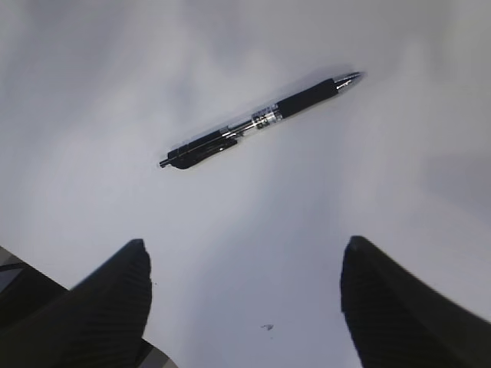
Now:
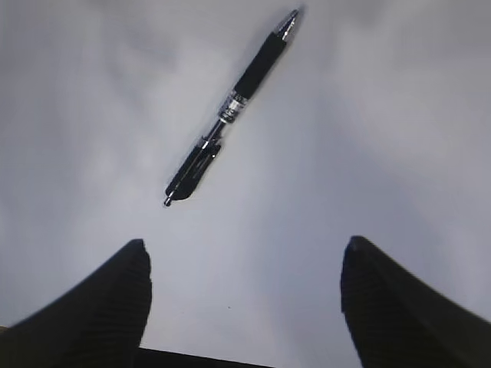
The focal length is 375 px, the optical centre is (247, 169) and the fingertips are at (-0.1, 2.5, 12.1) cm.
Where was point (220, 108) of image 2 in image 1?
[256, 112]
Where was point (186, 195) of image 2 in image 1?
[183, 167]
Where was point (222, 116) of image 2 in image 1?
[255, 119]
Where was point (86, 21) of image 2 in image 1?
out of view
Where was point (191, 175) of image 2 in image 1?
[197, 153]
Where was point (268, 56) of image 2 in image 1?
[318, 94]
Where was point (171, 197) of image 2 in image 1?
[170, 161]
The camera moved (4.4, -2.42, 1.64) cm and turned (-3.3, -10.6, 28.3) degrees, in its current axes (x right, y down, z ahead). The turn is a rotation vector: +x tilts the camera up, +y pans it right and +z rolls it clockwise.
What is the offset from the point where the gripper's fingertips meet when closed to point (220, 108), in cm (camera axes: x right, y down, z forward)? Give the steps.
Same point in image 1: (256, 112)
Lens distortion: small
Without the rotation = (256, 112) rotated by (3.3, 10.6, -28.3) degrees = (290, 75)
Shift in x = 290 - 220 = 70 px
Pixels from centre = 290 - 247 = 43 px
Depth = (focal length * move right - pixels from centre * move ahead) / shift = (375 * 4.4 - 43 * 1.64) / 70 = (1650 - 70.52) / 70 = 1579.48 / 70 = 22.6 cm
Right of the camera = (x - centre x) * depth / focal length = (220 - 247) * 22.6 / 375 = -1.6 cm
Down from the camera = (y - centre y) * depth / focal length = (108 - 169) * 22.6 / 375 = -3.7 cm
From the fingertips = (right, down, depth) - fingertips = (-1.6, -3.7, 22.6) - (-0.1, 2.5, 12.1) = (-1.5, -6.2, 10.5) cm
Would closing now pinch that exact spot? no
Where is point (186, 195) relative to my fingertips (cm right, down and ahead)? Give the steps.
Same point in image 1: (183, 167)
Lens distortion: small
Without the rotation = (183, 167) rotated by (3.3, 10.6, -28.3) degrees = (252, 160)
Shift in x = 252 - 186 = 66 px
Pixels from centre = 252 - 247 = 5 px
Depth = (focal length * move right - pixels from centre * move ahead) / shift = (375 * 4.4 - 5 * 1.64) / 66 = (1650 - 8.2) / 66 = 1641.8 / 66 = 24.9 cm
Right of the camera = (x - centre x) * depth / focal length = (186 - 247) * 24.9 / 375 = -4.1 cm
Down from the camera = (y - centre y) * depth / focal length = (195 - 169) * 24.9 / 375 = 1.7 cm
From the fingertips = (right, down, depth) - fingertips = (-4.1, 1.7, 24.9) - (-0.1, 2.5, 12.1) = (-4.0, -0.8, 12.8) cm
Would closing now pinch that exact spot? no
